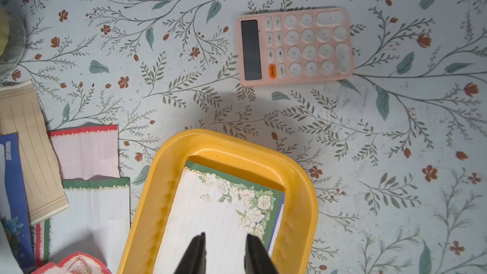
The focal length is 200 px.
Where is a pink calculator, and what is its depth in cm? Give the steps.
Position in the image: (294, 46)
Endpoints: (238, 52), (351, 42)
Span in pixels = sqrt((351 - 238)^2 + (52 - 42)^2) = 113 px
Physical span ≈ 14.0 cm
Distance from the camera = focal length * physical span / span in pixels = 200 * 14.0 / 113 = 24.8 cm
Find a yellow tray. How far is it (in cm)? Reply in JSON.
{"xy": [235, 156], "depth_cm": 24.9}
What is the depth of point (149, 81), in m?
0.277
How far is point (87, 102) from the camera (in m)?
0.282
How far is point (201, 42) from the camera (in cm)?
27.5
